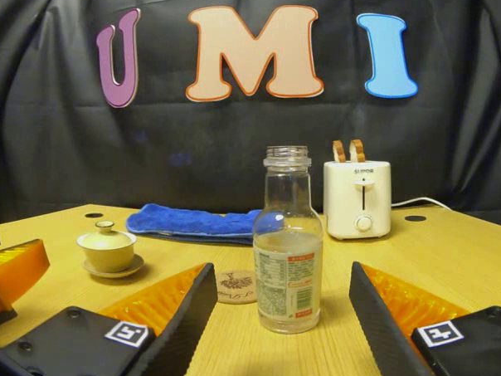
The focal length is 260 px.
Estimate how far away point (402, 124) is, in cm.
72.6
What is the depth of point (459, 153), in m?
0.727
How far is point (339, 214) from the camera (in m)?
0.517
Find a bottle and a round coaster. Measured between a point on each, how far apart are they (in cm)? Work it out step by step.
Bottle: at (287, 227), depth ≈ 21.5 cm
Round coaster: at (235, 282), depth ≈ 33.2 cm
Gap in the image plane ≈ 15.5 cm
Depth gap = 33.2 - 21.5 = 11.7 cm
Distance = √(gap in the image plane² + depth gap²) = √(15.5² + 11.7²) = 19.4 cm
